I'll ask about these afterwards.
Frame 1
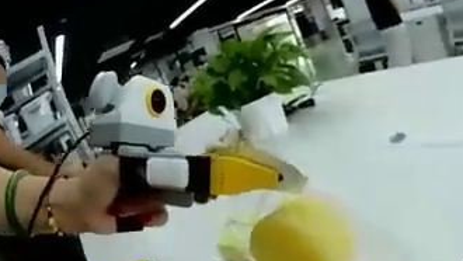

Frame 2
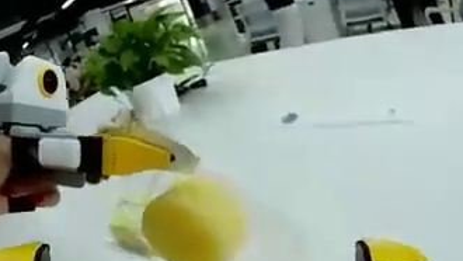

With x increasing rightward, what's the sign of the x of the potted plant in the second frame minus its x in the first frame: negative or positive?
Negative

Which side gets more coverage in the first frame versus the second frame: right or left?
Left

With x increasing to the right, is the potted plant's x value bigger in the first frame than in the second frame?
Yes

